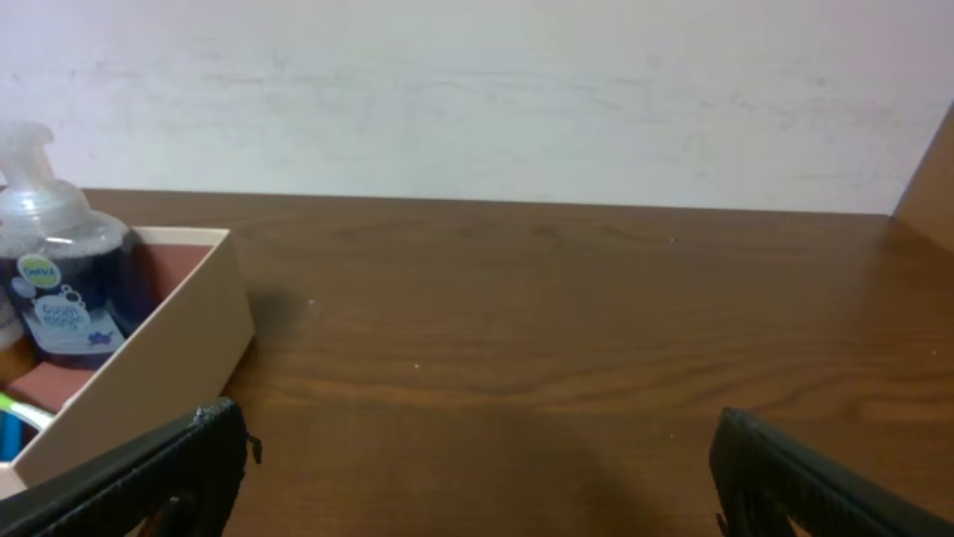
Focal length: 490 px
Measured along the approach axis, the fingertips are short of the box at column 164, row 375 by 13.7 cm.
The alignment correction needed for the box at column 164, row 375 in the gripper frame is 16.6 cm left and 8.9 cm down.
